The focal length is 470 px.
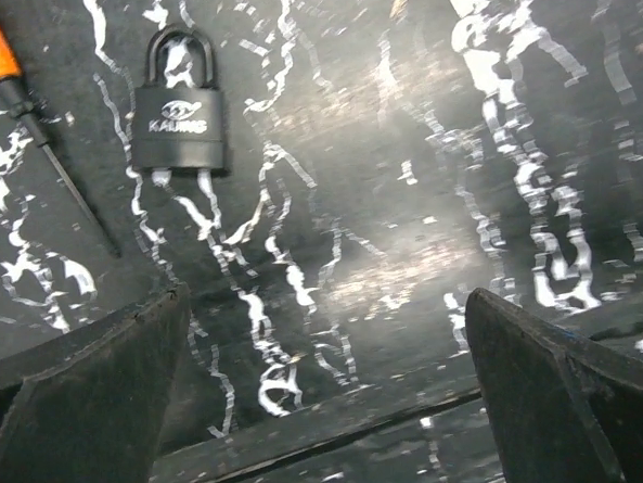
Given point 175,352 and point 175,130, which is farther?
point 175,130

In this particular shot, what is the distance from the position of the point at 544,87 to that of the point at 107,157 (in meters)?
0.29

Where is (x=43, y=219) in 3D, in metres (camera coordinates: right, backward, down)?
(-0.177, -0.301, -0.014)

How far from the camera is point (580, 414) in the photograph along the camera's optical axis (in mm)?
81

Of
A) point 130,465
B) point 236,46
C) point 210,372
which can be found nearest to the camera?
point 130,465

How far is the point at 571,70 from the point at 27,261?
376 mm

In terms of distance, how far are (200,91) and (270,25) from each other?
0.213 ft

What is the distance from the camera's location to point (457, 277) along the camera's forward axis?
316 millimetres

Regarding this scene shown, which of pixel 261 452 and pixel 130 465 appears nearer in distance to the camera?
pixel 130 465

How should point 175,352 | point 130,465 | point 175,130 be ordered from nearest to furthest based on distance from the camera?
point 130,465
point 175,352
point 175,130

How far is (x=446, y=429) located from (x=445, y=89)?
23.5 cm

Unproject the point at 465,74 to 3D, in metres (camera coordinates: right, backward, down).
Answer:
(0.094, -0.301, -0.108)

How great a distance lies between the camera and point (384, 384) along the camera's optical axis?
12.77 inches

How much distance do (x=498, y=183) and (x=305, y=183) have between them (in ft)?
0.42

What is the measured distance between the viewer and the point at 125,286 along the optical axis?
30.8cm

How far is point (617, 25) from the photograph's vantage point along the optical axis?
0.30 metres

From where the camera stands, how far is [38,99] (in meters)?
0.29

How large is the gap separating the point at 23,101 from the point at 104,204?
7.4 cm

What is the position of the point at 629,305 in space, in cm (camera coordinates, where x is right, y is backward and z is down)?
(21.9, -32.5, 4.5)

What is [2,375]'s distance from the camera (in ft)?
0.26

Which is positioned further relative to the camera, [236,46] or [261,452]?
[261,452]

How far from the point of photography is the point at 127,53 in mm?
291

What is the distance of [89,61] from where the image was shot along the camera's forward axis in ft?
0.95
